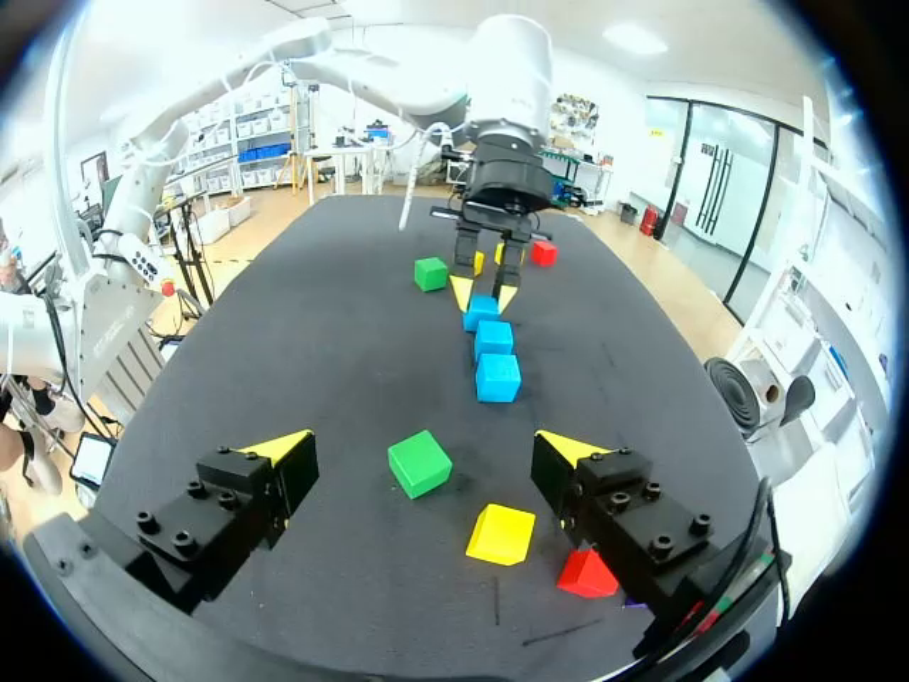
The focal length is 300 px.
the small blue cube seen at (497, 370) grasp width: 3.5 centimetres
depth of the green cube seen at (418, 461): 17.0 centimetres
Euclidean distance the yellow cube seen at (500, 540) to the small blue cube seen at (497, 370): 13.5 centimetres
